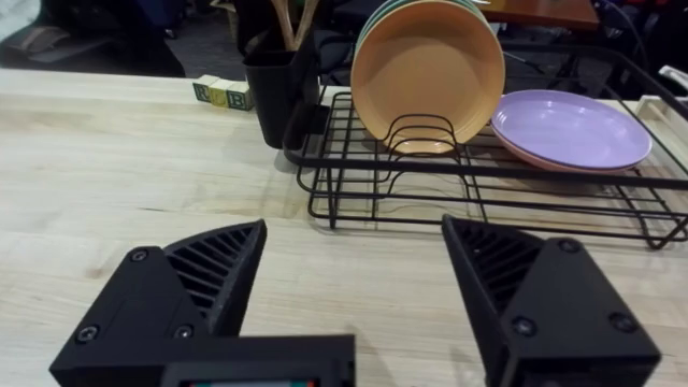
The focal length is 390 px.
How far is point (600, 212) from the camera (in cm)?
41.9
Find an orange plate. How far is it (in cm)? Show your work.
Pixel: (428, 60)
Edges: (352, 76), (504, 76)
Size in pixels = 504 - 352 = 152 px
Actual size ≈ 17.5 cm
Distance = focal length × actual size / size in pixels = 390 × 17.5 / 152 = 44.9 cm
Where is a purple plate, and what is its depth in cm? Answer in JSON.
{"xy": [572, 130], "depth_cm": 49.3}
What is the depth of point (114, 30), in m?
1.36
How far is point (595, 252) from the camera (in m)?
0.38
